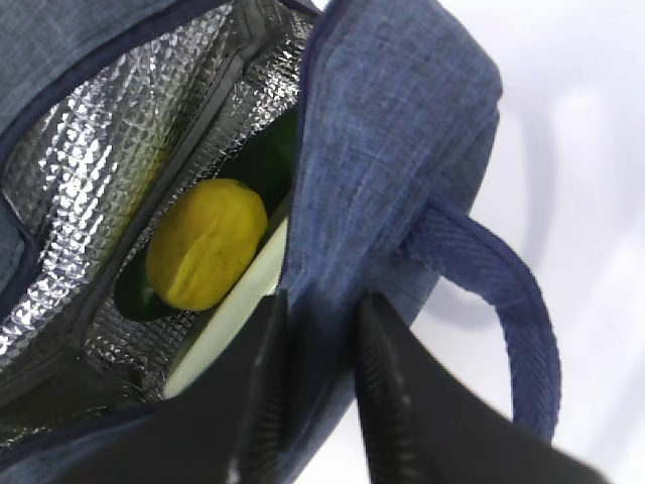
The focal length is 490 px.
[INFO] depth at point (60, 276): 6.7 inches
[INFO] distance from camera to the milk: no milk visible
[INFO] 3D distance between the yellow lemon at (207, 257) and point (265, 75): 4.5 inches
